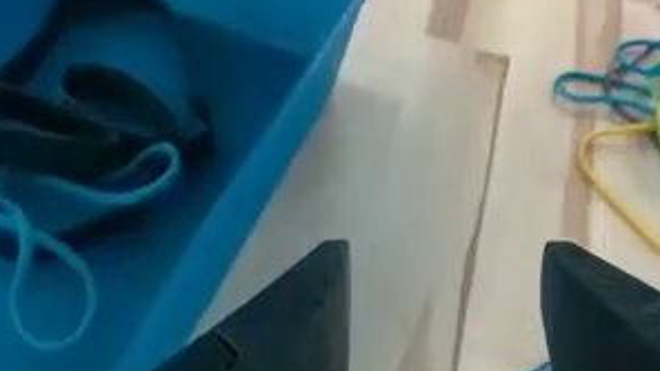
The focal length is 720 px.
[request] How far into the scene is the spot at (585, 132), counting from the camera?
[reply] approx. 0.318 metres
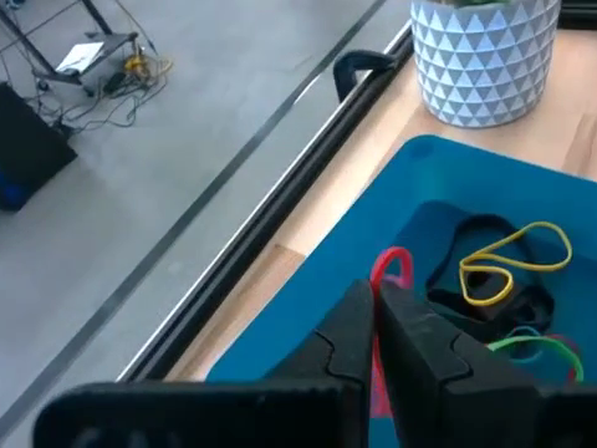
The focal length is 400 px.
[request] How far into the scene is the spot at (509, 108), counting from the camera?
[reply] approx. 0.370 metres
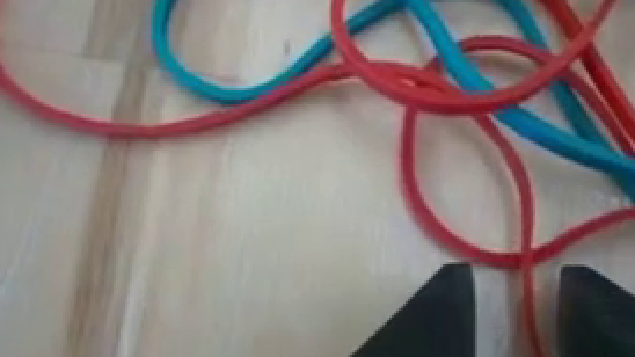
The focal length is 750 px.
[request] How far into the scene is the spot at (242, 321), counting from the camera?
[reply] approx. 0.107 metres
